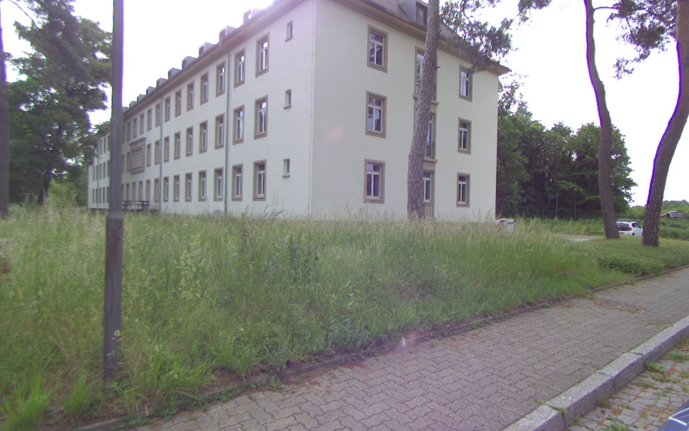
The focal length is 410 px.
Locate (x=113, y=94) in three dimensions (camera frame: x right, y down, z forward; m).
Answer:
(-1.62, -0.82, 2.93)

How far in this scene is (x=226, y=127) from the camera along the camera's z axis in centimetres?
2708

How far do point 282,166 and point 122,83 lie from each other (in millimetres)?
19074

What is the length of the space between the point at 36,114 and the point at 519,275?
53332 millimetres

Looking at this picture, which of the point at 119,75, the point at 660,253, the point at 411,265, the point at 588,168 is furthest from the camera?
the point at 588,168

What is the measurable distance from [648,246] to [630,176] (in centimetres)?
6021

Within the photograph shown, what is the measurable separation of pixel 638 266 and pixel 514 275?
5153 mm

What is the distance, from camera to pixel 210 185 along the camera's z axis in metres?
29.4

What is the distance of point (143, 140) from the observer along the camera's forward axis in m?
43.0

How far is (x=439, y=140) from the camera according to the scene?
85.1ft

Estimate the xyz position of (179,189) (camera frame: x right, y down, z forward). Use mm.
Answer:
(-13687, -2085, 34471)

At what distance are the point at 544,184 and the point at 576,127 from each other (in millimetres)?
10106

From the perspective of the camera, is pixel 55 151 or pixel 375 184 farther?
pixel 55 151

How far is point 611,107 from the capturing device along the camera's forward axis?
2112 cm

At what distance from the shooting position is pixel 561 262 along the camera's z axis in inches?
329

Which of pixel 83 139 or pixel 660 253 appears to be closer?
pixel 660 253

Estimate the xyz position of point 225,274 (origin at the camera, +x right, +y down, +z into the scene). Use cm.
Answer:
(-143, 69, 500)

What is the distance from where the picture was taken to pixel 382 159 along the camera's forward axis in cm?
2270

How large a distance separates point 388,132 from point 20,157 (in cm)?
3643

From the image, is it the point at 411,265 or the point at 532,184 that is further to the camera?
the point at 532,184

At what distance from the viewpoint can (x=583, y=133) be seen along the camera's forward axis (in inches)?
2477

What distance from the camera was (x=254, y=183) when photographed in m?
24.3

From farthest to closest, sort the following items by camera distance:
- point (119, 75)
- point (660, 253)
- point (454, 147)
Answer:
1. point (454, 147)
2. point (660, 253)
3. point (119, 75)
